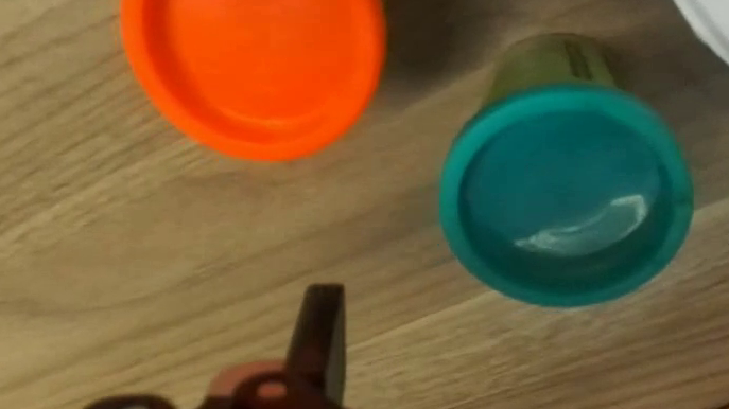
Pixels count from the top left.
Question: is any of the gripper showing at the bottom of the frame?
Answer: yes, part of it

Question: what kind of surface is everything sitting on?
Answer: wood-grain surface

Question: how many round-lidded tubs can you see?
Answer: There are two.

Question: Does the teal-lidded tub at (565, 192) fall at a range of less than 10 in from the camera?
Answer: Yep

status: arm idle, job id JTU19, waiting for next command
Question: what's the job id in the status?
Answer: JTU19

